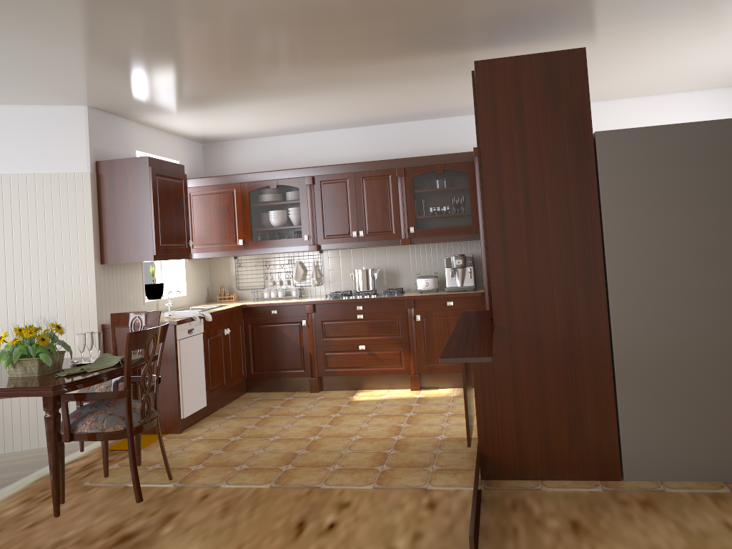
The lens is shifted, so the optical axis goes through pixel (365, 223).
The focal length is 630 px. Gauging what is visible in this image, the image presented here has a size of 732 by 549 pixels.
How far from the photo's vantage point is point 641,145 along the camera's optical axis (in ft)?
10.4

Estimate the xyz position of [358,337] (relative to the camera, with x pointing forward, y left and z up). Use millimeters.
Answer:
(5582, 66, -1005)

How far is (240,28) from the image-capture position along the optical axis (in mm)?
3352

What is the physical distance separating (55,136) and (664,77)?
4702 mm

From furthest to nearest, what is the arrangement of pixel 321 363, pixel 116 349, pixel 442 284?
1. pixel 442 284
2. pixel 321 363
3. pixel 116 349

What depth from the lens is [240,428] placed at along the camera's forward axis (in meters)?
4.58

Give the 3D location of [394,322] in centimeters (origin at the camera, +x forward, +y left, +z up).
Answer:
(551, -25, -86)

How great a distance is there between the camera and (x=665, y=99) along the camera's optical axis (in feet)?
18.6

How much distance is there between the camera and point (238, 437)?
171 inches

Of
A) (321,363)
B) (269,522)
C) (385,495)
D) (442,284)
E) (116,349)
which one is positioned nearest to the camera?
(269,522)

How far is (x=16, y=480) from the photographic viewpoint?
3.80 m

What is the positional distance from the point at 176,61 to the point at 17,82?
3.61 ft

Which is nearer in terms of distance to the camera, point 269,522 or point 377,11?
point 269,522

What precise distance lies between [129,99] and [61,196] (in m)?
0.86

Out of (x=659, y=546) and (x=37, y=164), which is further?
(x=37, y=164)

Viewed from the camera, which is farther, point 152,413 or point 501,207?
point 501,207

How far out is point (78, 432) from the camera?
2.80 meters

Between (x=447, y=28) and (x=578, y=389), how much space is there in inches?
81.2

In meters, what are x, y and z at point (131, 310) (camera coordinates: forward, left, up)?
(5.09, 1.88, -0.70)

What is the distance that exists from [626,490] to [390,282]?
3.32m

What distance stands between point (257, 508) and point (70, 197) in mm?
2735

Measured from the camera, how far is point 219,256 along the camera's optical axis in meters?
6.01

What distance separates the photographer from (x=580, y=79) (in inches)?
127
